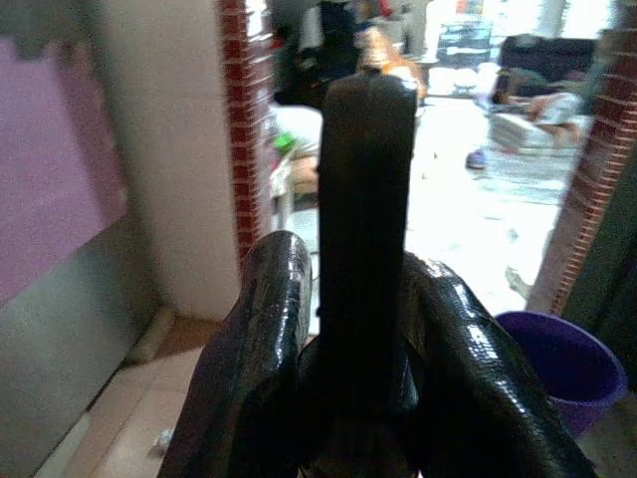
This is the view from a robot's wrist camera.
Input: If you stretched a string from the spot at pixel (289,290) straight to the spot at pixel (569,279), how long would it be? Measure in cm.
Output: The distance is about 129.9 cm.
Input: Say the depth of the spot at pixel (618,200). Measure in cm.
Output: Estimated at 102.0 cm.
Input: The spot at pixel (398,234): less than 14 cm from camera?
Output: Yep.
